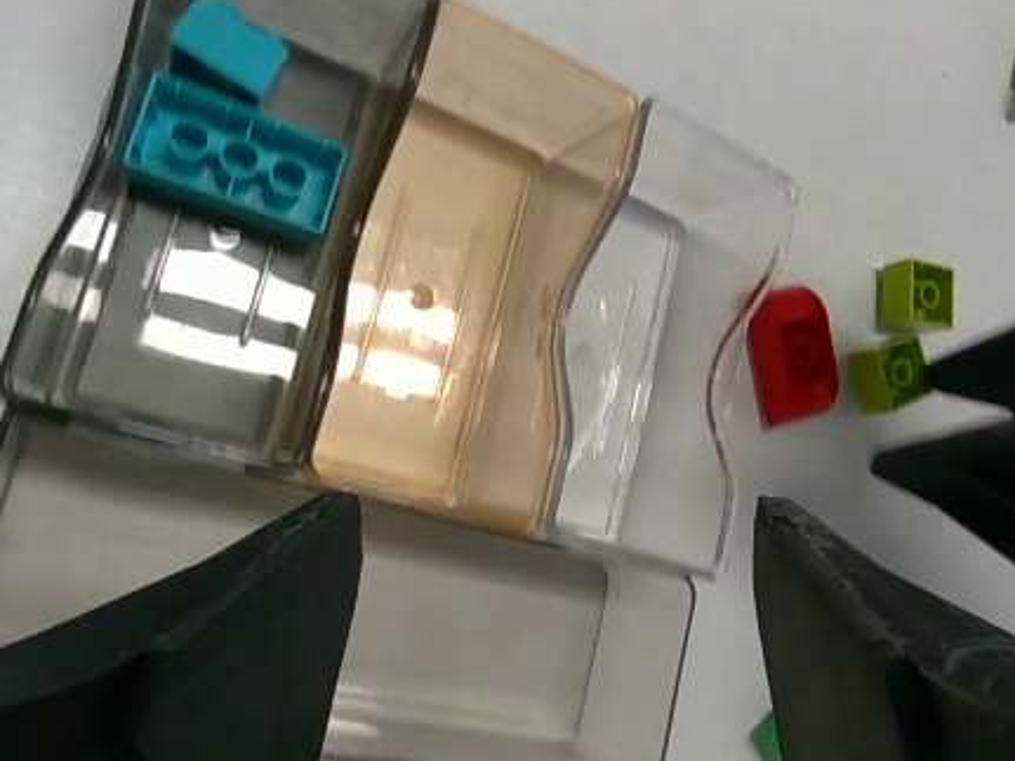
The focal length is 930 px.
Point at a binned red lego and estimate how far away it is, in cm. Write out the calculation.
Position in the image: (794, 361)
Opposite edges: (781, 288), (803, 416)
Apparent size = √((803 − 781)² + (416 − 288)²) = 130 px
Real size ≈ 5.9 cm
Depth = focal length × real size ÷ apparent size = 930 × 5.9 ÷ 130 = 42.2 cm
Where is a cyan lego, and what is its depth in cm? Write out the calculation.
Position in the image: (234, 166)
Opposite edges: (212, 219), (256, 112)
Apparent size = √((256 − 212)² + (219 − 112)²) = 116 px
Real size ≈ 3.8 cm
Depth = focal length × real size ÷ apparent size = 930 × 3.8 ÷ 116 = 30.5 cm
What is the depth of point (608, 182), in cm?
32.8
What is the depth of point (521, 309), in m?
0.372
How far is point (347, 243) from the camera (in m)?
0.299
